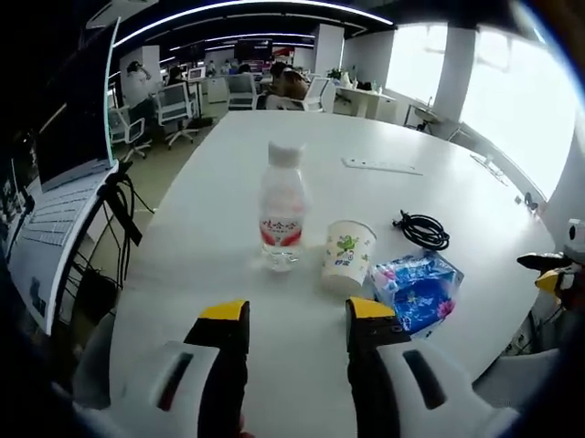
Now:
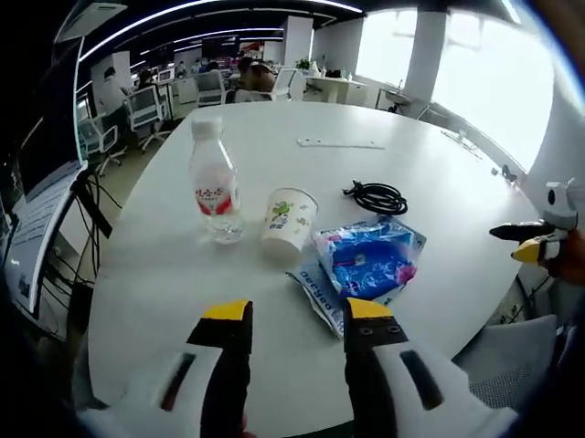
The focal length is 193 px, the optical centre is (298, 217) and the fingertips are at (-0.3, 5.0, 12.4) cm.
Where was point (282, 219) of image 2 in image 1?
[348, 255]
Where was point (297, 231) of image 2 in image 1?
[361, 268]
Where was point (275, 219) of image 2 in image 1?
[341, 254]
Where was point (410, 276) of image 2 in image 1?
[449, 310]
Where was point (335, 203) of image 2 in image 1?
[386, 234]
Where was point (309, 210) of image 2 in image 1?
[370, 245]
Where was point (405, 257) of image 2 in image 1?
[447, 294]
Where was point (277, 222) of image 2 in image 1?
[343, 258]
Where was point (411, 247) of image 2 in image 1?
[453, 285]
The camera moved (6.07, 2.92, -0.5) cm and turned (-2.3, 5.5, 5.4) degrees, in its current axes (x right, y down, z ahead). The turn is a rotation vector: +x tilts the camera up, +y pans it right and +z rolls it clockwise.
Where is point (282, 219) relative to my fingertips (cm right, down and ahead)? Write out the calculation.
Match in image 1: (348, 255)
Lens distortion: small
With the camera's turn undone = (348, 255) rotated by (2.3, -5.5, -5.4) degrees = (331, 242)
Parallax in x = 331 - 282 = 49 px
Pixels from centre = 331 - 298 = 33 px
Depth = (focal length * move right - pixels from centre * move ahead) / parallax = (193 * 6.07 - 33 * (-0.5)) / 49 = (1171.51 - (-16.5)) / 49 = 1188.01 / 49 = 24.2 cm
Right of the camera = (x - centre x) * depth / focal length = (282 - 298) * 24.2 / 193 = -2.0 cm
Down from the camera = (y - centre y) * depth / focal length = (219 - 217) * 24.2 / 193 = 0.3 cm
From the fingertips = (right, down, depth) - fingertips = (-2.0, 0.3, 24.2) - (-0.3, 5.0, 12.4) = (-1.7, -4.7, 11.8) cm
Between the fingers? no
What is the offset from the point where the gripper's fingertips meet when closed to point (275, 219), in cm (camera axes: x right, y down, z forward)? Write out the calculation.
Match in image 1: (341, 254)
Lens distortion: small
With the camera's turn undone = (341, 254) rotated by (2.3, -5.5, -5.4) degrees = (325, 242)
Parallax in x = 325 - 275 = 50 px
Pixels from centre = 325 - 298 = 27 px
Depth = (focal length * move right - pixels from centre * move ahead) / parallax = (193 * 6.07 - 27 * (-0.5)) / 50 = (1171.51 - (-13.5)) / 50 = 1185.01 / 50 = 23.7 cm
Right of the camera = (x - centre x) * depth / focal length = (275 - 298) * 23.7 / 193 = -2.8 cm
Down from the camera = (y - centre y) * depth / focal length = (219 - 217) * 23.7 / 193 = 0.2 cm
From the fingertips = (right, down, depth) - fingertips = (-2.8, 0.2, 23.7) - (-0.3, 5.0, 12.4) = (-2.5, -4.8, 11.3) cm
Between the fingers? no
